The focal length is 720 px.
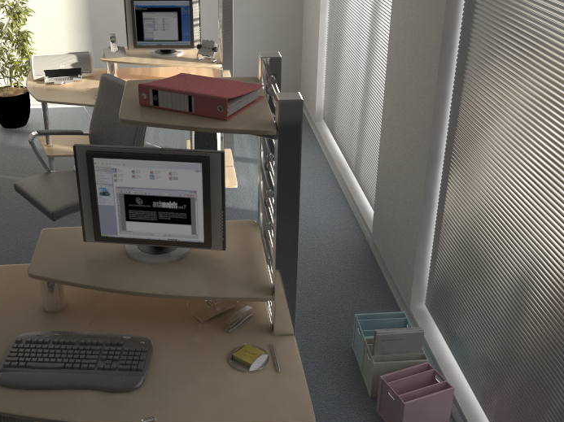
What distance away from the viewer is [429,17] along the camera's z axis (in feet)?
10.9

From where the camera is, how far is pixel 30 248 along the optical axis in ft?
14.3

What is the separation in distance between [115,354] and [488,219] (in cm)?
156

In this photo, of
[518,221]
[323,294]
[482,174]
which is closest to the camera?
[518,221]

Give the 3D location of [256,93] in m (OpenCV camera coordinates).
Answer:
(-0.08, -0.38, 2.34)

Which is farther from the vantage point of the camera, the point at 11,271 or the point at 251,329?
the point at 11,271

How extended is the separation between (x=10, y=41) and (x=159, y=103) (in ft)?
14.2

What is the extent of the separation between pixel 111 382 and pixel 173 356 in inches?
9.0

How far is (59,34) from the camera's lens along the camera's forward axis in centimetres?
641

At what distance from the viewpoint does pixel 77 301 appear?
2.60 m

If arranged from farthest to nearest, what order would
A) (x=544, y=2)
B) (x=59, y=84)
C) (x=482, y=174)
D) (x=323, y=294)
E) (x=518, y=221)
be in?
1. (x=59, y=84)
2. (x=323, y=294)
3. (x=482, y=174)
4. (x=518, y=221)
5. (x=544, y=2)

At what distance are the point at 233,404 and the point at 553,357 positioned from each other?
1.11 metres

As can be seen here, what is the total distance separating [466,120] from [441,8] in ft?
1.65

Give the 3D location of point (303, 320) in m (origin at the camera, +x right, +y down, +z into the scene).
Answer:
(0.11, 0.57, 3.78)

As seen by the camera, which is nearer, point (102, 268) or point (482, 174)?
point (102, 268)

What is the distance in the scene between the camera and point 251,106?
2300 millimetres

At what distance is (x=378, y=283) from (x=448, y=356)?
29.1 inches

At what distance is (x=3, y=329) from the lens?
2.43 meters

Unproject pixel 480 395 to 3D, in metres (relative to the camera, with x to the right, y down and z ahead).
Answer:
(0.83, 0.78, 3.12)

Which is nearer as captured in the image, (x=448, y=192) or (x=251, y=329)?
(x=251, y=329)

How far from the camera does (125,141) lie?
387 cm

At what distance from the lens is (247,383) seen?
2236mm

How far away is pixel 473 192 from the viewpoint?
10.2 ft
